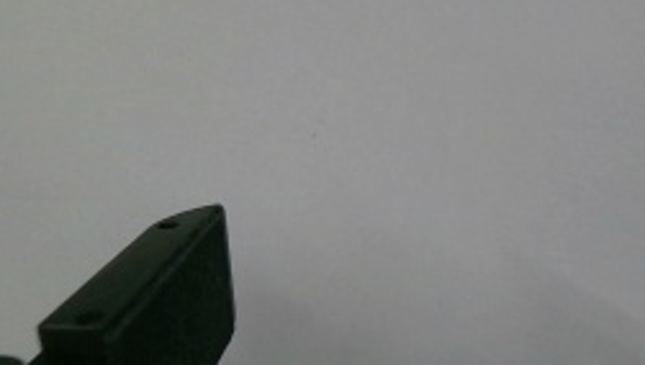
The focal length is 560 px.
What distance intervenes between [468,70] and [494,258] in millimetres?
84

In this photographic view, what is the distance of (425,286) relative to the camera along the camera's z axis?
15.1cm

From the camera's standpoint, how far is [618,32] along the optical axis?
23.4 cm

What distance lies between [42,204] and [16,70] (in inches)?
2.27

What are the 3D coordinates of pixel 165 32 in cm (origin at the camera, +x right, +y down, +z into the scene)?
(-5.6, -5.4, 21.2)

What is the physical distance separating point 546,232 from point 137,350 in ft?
0.430

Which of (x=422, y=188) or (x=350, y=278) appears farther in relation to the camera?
(x=422, y=188)

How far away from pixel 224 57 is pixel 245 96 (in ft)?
0.070

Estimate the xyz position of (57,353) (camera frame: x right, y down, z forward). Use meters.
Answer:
(-0.029, 0.019, 0.066)

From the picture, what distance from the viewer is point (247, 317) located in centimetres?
14.4

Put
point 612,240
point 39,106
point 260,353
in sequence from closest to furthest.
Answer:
point 260,353 → point 612,240 → point 39,106

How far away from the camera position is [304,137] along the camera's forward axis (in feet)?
0.601

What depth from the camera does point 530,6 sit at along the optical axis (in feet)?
0.794

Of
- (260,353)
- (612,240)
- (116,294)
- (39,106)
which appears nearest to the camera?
(116,294)

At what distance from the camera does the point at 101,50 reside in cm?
20.3

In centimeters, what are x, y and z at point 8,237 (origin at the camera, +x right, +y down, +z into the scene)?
(-7.9, 1.4, 15.5)

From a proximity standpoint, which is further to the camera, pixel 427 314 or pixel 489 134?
pixel 489 134

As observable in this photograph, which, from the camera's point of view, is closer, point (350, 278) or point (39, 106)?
point (350, 278)

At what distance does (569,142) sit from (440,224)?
6.4cm

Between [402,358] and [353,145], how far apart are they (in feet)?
0.237

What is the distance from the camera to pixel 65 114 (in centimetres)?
18.4

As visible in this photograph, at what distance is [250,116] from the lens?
18.8cm

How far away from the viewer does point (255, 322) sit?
142 mm
